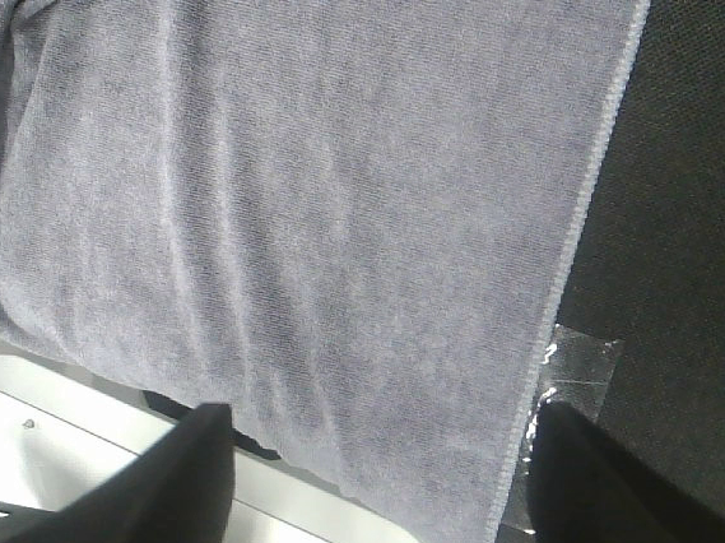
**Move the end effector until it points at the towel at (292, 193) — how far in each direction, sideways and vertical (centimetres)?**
left: 3.6 cm, then up: 0.8 cm

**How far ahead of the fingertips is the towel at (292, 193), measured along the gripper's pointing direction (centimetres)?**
18.1 cm

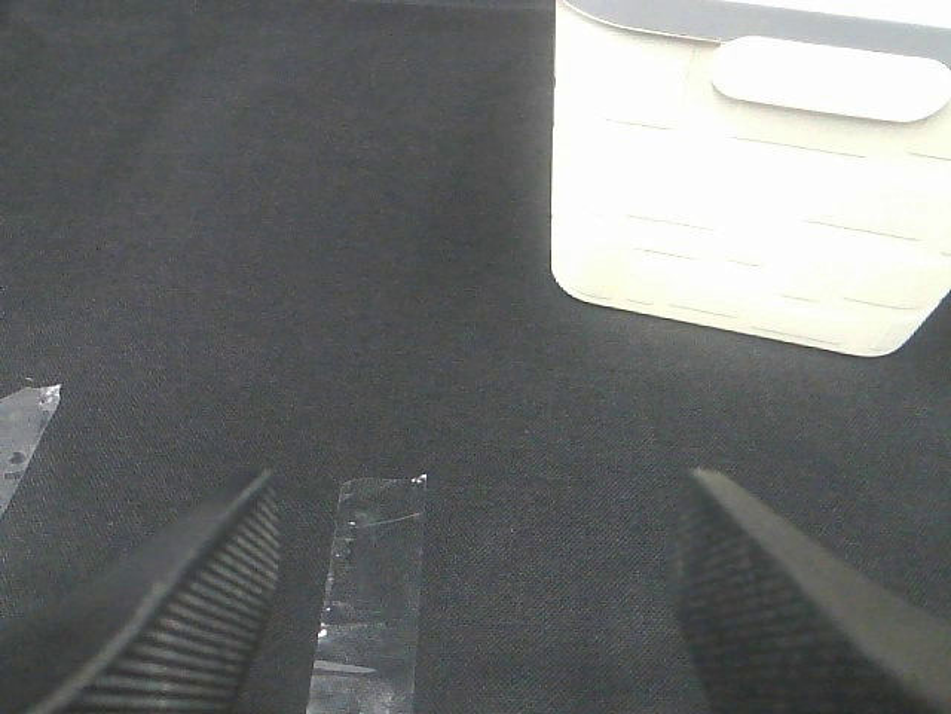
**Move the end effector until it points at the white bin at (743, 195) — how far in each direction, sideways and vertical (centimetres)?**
right: 13.1 cm, then up: 0.7 cm

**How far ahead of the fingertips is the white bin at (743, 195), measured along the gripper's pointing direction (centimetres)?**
24.7 cm

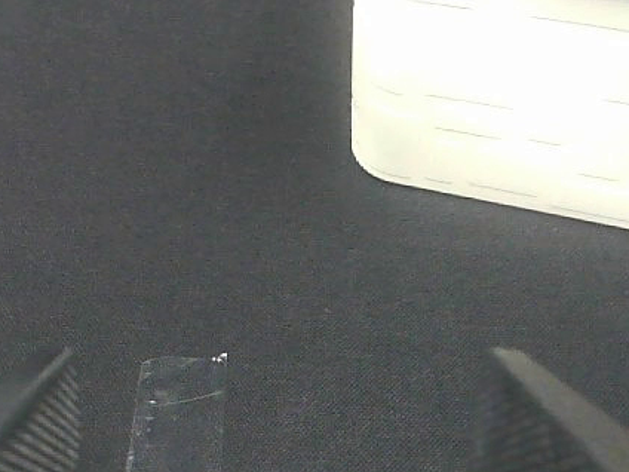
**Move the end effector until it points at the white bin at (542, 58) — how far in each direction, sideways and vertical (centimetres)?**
right: 12.8 cm, then up: 1.5 cm

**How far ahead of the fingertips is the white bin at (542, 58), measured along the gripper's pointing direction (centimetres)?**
24.2 cm

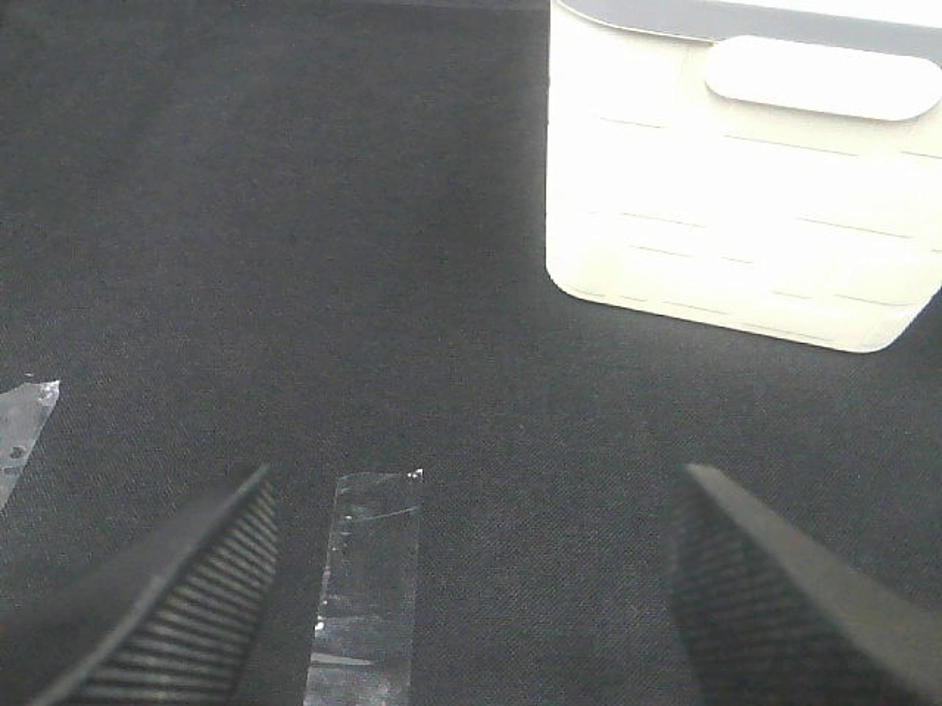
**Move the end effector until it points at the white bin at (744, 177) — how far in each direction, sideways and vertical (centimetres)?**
right: 13.1 cm, then up: 1.5 cm

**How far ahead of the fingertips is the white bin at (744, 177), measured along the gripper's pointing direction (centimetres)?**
24.2 cm

